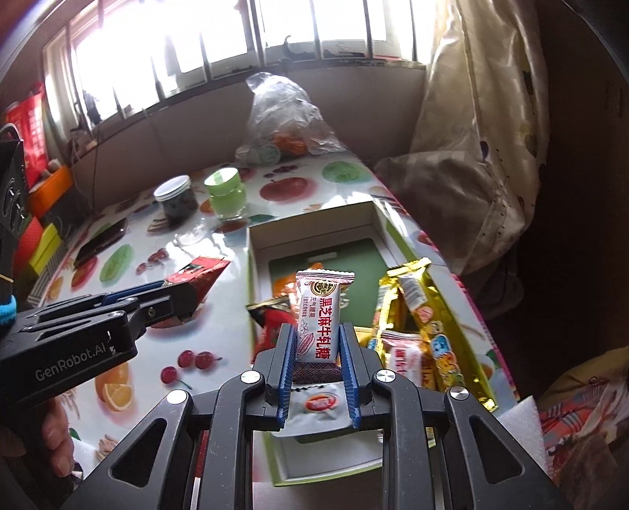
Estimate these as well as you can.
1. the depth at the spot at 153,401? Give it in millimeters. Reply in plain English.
The spot at 153,401 sits 157 mm from the camera.
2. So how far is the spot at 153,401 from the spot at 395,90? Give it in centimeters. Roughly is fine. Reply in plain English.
The distance of the spot at 153,401 from the spot at 395,90 is about 78 cm.
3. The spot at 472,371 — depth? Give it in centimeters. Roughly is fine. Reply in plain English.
In camera coordinates, the spot at 472,371 has a depth of 12 cm.
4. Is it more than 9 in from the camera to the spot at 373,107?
Yes.
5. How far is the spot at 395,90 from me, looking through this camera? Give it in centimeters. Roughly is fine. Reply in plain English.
Measured from the camera, the spot at 395,90 is 52 cm away.
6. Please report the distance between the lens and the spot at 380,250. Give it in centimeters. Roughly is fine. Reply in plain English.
The z-distance from the camera to the spot at 380,250 is 26 cm.
